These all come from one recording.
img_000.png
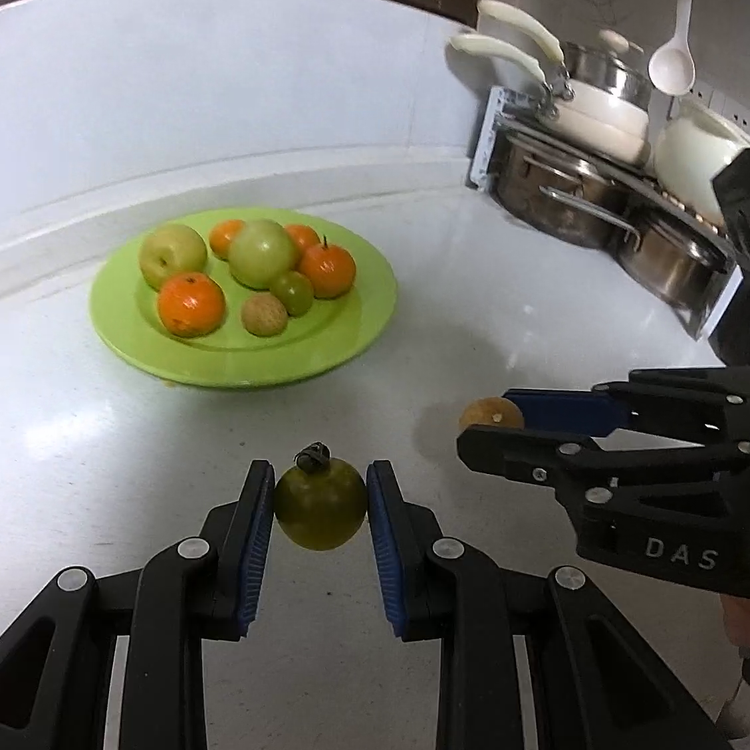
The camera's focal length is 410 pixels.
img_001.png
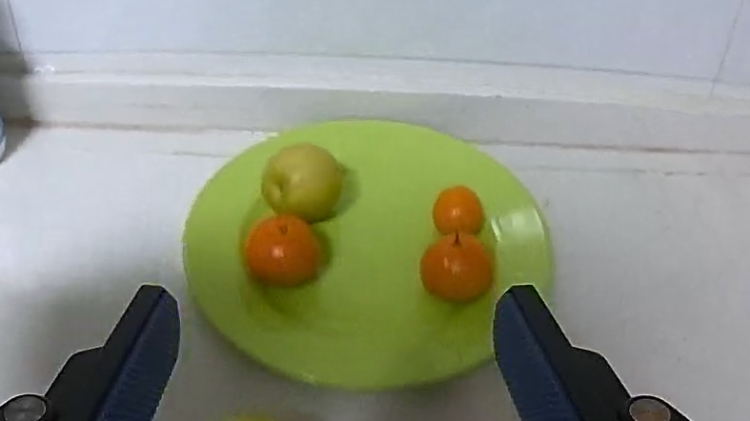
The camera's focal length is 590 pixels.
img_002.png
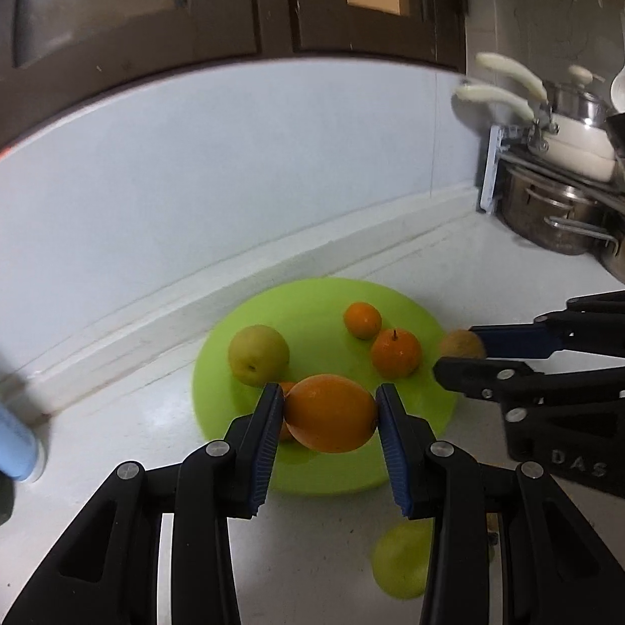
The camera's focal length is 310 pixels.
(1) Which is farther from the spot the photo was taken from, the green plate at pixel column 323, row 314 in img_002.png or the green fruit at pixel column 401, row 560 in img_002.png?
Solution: the green plate
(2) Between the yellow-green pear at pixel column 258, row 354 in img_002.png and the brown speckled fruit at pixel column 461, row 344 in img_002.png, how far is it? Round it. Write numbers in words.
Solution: fourteen centimetres
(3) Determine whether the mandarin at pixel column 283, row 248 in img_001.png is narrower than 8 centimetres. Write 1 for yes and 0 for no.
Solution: 1
